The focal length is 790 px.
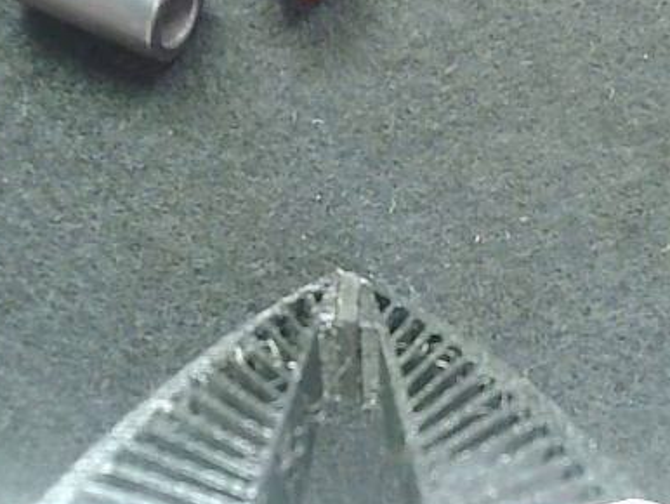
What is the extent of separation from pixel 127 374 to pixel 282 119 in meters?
0.054

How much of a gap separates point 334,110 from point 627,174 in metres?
0.054

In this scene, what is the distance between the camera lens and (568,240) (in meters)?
0.137

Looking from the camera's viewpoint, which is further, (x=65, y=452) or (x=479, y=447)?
(x=65, y=452)

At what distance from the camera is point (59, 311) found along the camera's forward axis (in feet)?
0.480

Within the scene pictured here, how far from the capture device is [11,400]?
148 mm

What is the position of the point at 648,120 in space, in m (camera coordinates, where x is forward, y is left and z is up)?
(0.136, -0.056, 0.023)

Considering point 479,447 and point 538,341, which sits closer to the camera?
point 479,447

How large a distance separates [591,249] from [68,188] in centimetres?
9.4

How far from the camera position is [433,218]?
0.459 ft

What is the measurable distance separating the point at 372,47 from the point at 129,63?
0.150 ft

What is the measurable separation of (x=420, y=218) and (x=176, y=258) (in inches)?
1.76

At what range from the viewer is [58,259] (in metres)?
0.146

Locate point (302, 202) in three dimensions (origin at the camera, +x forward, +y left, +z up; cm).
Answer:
(14.2, 0.6, 0.9)

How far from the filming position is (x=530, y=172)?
0.138 m

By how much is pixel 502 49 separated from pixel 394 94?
2.1cm

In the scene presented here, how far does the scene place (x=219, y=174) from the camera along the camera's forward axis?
144 mm

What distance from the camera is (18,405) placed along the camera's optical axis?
14.8cm

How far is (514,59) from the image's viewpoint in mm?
138

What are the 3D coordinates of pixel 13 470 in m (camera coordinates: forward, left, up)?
(0.149, 0.057, -0.038)
